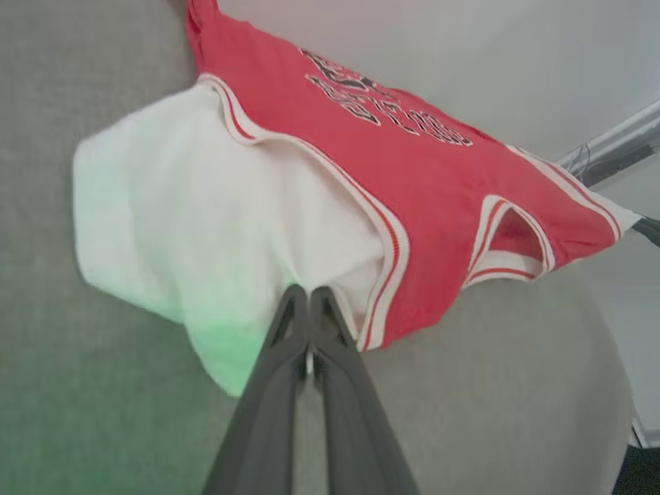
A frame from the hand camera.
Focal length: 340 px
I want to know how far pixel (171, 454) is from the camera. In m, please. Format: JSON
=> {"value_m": 0.113}
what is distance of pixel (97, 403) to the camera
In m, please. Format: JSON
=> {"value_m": 0.107}
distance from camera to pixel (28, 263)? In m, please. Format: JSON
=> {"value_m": 0.112}
